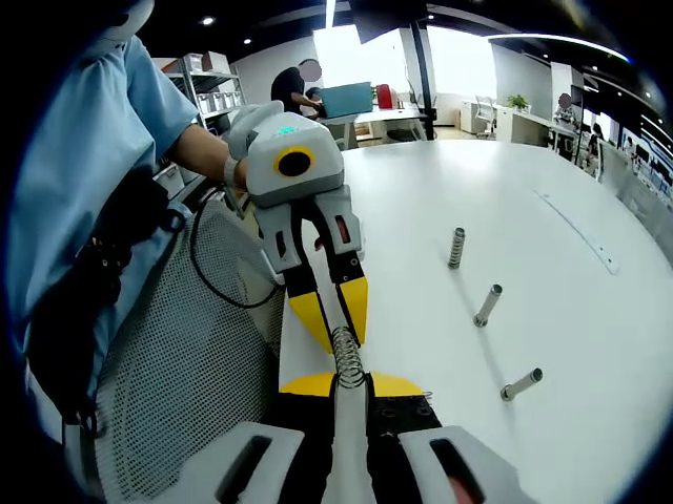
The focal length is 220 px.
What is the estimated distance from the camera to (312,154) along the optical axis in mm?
136

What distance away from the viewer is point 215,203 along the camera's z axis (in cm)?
26.2

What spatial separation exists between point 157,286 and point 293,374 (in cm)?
17.7

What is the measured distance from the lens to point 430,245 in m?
0.31

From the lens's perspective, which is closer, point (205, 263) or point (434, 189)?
point (205, 263)

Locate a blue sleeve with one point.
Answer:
[158, 97]

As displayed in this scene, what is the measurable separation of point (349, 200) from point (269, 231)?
71 millimetres

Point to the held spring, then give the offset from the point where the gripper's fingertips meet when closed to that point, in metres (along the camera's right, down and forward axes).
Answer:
(346, 358), offset (-0.004, -0.007, 0.000)

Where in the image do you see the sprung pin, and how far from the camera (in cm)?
[457, 249], 25.1 cm

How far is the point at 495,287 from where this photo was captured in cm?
17.6

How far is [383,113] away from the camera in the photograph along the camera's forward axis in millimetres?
923

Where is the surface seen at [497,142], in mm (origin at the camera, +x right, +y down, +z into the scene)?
(650, -538, 679)

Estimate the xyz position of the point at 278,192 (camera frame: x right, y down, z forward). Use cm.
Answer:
(-5.2, -5.8, 15.9)

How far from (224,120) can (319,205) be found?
3.38 m

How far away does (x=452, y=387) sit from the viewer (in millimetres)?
173

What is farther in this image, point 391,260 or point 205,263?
point 391,260

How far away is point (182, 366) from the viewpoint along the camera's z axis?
0.16 metres

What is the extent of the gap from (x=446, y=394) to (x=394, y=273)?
0.539 feet

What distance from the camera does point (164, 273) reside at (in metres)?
0.18

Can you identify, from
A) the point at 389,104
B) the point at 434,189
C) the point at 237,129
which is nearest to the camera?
the point at 237,129
